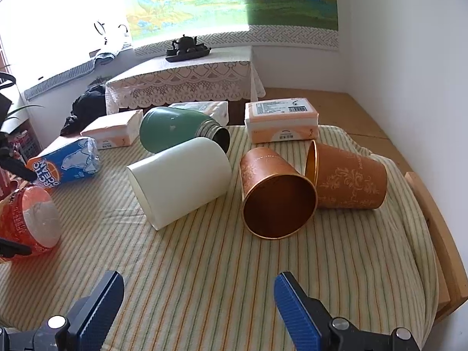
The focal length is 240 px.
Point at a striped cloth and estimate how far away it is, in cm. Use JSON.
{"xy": [197, 332], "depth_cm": 17.6}
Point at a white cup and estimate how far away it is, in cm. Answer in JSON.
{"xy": [172, 182], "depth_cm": 22.3}
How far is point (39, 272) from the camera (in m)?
0.240
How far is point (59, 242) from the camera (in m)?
0.272
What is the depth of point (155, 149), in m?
0.337
